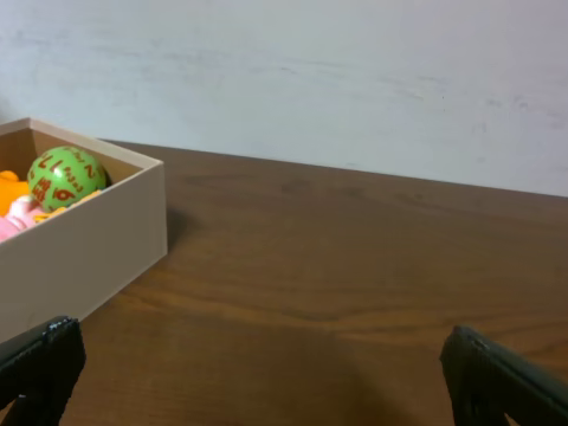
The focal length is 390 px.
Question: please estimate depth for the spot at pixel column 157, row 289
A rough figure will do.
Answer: The camera is 34 cm from the spot at pixel column 157, row 289.

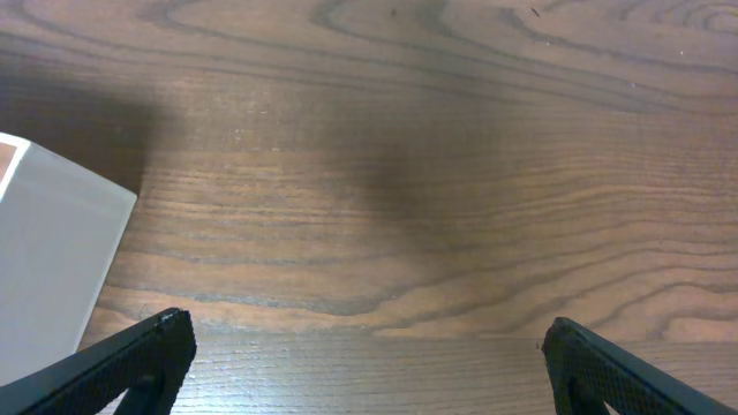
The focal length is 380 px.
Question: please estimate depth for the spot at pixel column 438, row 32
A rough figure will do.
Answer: The camera is 33 cm from the spot at pixel column 438, row 32.

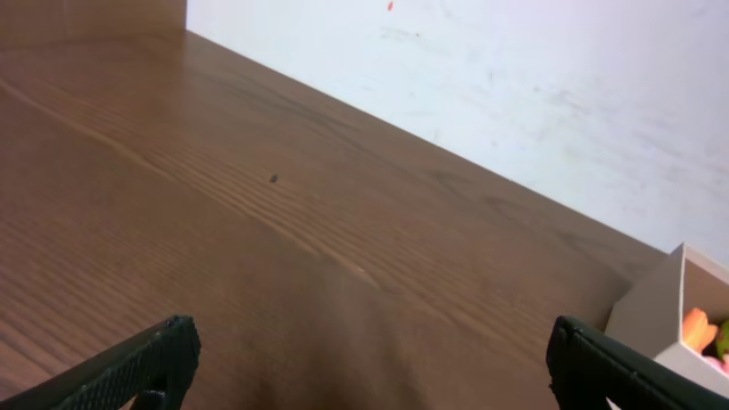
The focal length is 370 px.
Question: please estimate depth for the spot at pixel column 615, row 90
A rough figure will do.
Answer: The camera is 49 cm from the spot at pixel column 615, row 90.

